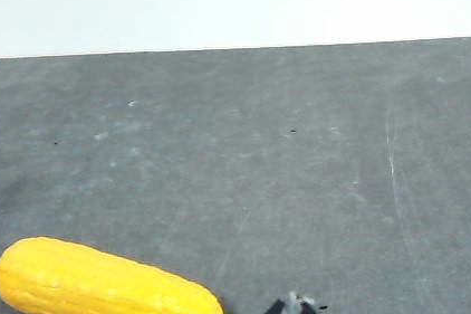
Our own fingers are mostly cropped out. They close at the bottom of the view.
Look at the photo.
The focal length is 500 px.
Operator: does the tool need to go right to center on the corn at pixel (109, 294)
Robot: nope
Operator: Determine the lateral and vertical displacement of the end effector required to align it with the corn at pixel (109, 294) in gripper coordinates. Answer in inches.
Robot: 3.8 left / 2.4 down
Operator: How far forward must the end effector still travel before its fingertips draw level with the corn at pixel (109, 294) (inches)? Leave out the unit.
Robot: 4.5
